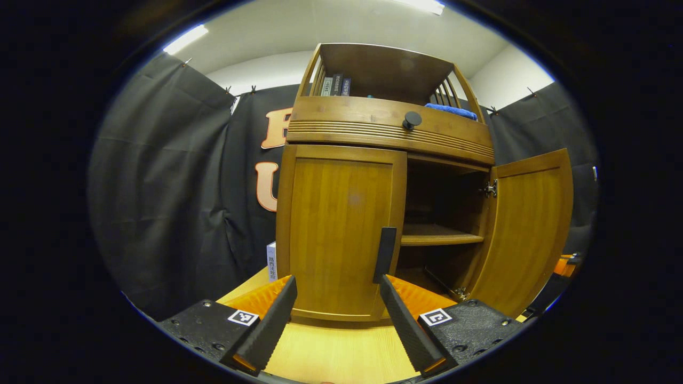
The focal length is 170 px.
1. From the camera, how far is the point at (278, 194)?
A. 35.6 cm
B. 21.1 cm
A.
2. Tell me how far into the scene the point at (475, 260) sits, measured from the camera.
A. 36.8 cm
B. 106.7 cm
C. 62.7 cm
A.
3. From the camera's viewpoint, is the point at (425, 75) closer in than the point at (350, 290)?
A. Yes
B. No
B.
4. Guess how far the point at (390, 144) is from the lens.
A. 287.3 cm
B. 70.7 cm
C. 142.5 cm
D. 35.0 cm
D.
